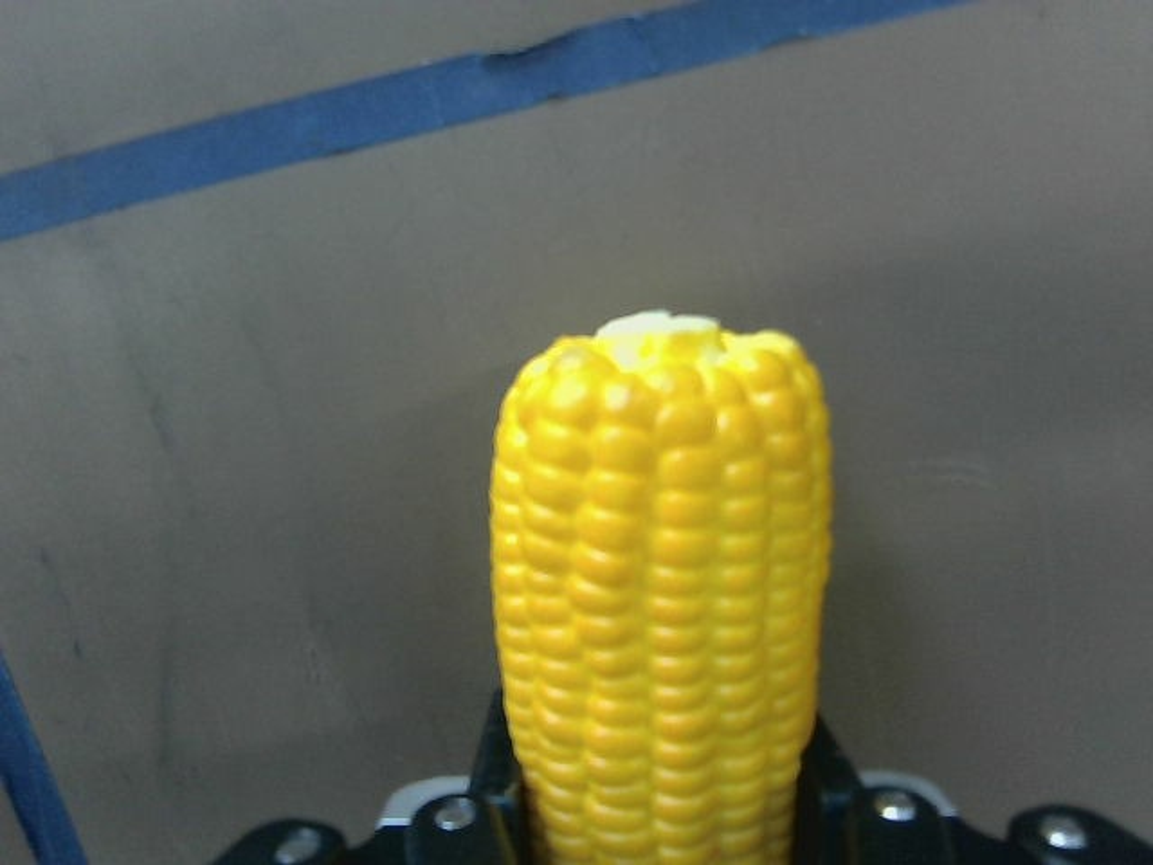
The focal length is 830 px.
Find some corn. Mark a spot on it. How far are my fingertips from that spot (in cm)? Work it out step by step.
Where the fingertips would meet: at (645, 734), depth ≈ 16.0 cm
Corn: at (662, 491), depth ≈ 10.3 cm
Forward = object depth - fingertip depth = 10.3 - 16.0 = -5.7 cm
Right of the fingertips ≈ -0.2 cm
Down from the fingertips ≈ -5.1 cm
Distance = √(forward² + right² + down²) = √((-5.7)² + (-0.2)² + (-5.1)²) = 7.7 cm
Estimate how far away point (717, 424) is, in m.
0.10
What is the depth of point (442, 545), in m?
0.15
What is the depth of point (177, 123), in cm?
13.7
